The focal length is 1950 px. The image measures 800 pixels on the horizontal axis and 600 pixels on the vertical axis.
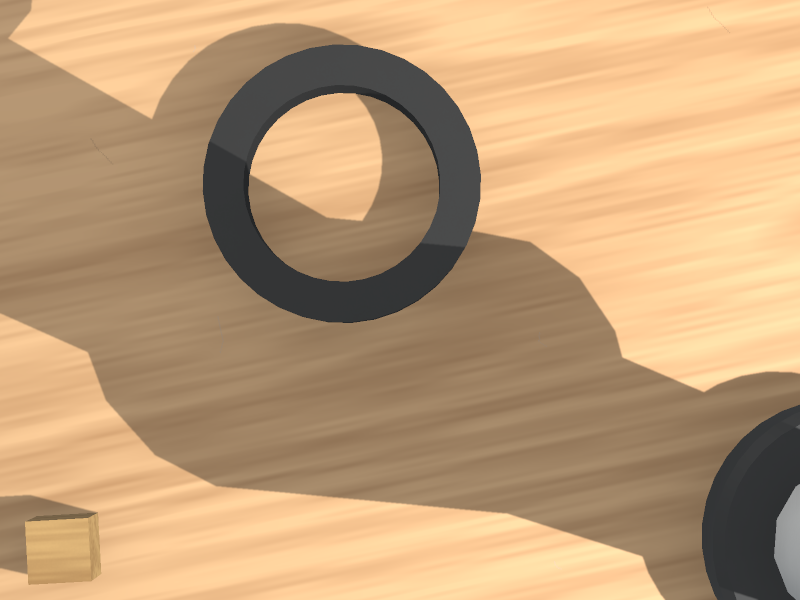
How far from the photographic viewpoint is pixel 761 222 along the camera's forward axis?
30.43 inches

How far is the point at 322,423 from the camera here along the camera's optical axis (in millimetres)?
772

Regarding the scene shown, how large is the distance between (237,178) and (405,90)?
0.07 m

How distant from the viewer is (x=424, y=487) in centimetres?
77.1

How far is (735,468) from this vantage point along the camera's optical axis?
2.426 ft

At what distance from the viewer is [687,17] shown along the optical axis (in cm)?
77.5

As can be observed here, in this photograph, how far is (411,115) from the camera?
0.76 meters

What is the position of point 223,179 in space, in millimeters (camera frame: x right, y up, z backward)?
(-68, 46, -750)

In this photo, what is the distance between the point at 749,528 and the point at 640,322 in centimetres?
9.3

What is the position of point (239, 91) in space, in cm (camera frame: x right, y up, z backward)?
(-6.2, 8.0, -75.1)

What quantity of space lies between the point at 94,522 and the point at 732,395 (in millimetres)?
256

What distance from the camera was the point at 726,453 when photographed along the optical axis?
2.529ft

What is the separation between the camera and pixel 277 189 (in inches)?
30.48

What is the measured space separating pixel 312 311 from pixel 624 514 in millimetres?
148

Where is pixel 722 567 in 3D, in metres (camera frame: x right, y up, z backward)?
(0.122, -0.101, -0.736)

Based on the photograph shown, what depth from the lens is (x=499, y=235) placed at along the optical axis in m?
0.77

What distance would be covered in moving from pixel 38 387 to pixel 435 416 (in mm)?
158
